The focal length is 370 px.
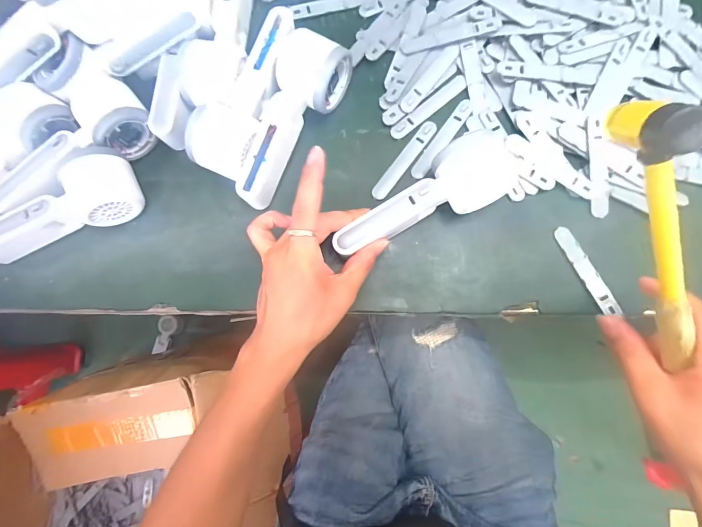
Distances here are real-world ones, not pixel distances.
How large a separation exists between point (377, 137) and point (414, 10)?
0.139 metres

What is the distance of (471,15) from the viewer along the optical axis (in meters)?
0.380

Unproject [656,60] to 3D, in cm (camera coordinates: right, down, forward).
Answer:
(29.8, -19.7, 38.0)

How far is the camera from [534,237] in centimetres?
35.6

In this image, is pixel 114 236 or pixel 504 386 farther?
pixel 504 386

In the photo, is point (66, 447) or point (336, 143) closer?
point (336, 143)

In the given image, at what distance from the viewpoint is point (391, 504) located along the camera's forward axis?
1.293 feet

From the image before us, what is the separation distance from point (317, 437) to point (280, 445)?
0.189m

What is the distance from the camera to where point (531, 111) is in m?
0.368

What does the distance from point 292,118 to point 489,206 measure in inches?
7.98

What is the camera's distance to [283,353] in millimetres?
297

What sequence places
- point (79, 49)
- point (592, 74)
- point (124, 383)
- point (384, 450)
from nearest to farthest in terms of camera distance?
point (79, 49)
point (592, 74)
point (384, 450)
point (124, 383)

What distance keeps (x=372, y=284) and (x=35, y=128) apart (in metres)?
0.335

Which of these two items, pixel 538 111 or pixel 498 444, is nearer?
pixel 538 111

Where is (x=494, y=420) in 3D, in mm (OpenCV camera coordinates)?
(160, 177, 411)

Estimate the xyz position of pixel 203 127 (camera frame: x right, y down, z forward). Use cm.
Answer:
(-13.6, -12.4, 33.9)

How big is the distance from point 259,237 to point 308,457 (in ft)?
0.928

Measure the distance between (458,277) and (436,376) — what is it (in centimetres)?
14.3

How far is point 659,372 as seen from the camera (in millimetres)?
269

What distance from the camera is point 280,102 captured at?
341 mm

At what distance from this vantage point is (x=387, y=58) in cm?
38.6

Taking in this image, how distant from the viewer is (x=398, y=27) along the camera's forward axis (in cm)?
38.8

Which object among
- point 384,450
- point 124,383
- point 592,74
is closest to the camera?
point 592,74
